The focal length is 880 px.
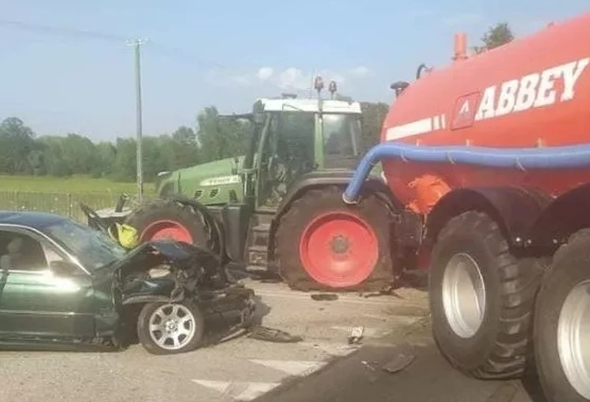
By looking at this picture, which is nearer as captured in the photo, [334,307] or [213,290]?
[213,290]

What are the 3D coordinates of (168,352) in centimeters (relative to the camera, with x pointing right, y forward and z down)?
(-115, 797, 137)

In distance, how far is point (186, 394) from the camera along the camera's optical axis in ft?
22.0

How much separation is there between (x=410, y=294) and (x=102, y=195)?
19.1 m

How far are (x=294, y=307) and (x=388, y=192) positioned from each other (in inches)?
71.0

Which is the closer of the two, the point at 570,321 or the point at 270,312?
the point at 570,321

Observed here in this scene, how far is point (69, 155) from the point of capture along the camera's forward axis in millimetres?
59261

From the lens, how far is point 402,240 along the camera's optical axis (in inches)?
390

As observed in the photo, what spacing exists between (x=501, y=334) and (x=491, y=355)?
0.82 feet

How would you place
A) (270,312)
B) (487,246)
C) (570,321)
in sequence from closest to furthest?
(570,321) < (487,246) < (270,312)

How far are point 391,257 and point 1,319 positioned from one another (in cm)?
511

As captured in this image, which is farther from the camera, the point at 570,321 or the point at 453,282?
the point at 453,282

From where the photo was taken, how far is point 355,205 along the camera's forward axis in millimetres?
11325

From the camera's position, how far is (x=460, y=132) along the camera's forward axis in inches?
311

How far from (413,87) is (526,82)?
292 cm

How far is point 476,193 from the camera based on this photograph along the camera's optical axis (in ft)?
23.1

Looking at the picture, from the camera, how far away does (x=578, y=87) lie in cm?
605

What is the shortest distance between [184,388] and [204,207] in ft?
18.9

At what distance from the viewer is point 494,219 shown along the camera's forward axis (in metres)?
6.80

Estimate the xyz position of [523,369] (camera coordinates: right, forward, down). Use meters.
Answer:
(1.70, 6.60, 1.25)

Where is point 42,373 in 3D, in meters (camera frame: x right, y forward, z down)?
(-2.11, 7.33, 1.44)

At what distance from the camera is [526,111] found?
6.72 metres

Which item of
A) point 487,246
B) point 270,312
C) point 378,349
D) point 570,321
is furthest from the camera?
point 270,312
